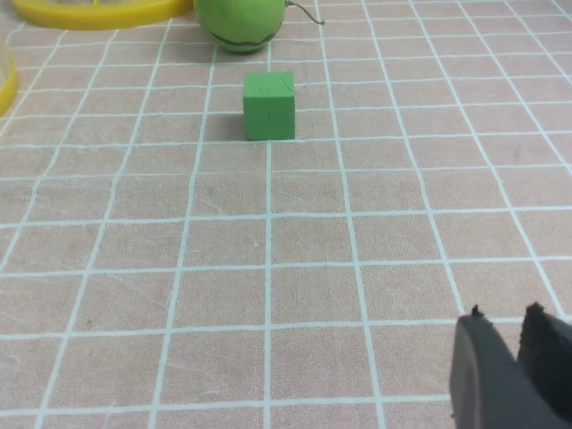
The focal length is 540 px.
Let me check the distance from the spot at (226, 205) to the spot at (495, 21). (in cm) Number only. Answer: 35
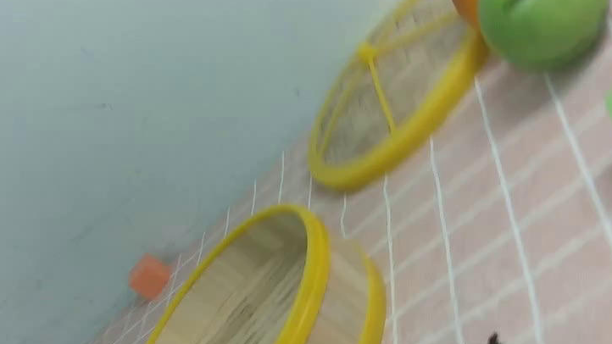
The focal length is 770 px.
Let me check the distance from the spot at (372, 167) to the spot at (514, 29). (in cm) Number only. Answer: 15
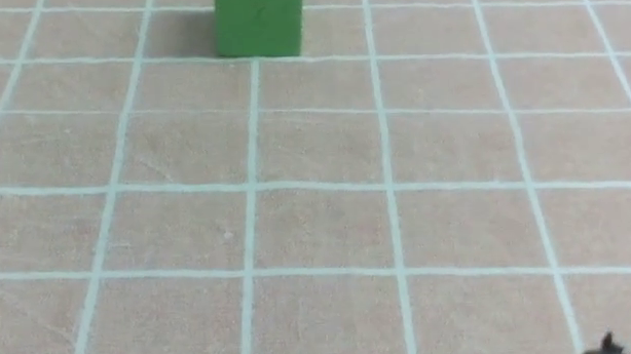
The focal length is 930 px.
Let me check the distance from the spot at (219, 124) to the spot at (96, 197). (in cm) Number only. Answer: 6
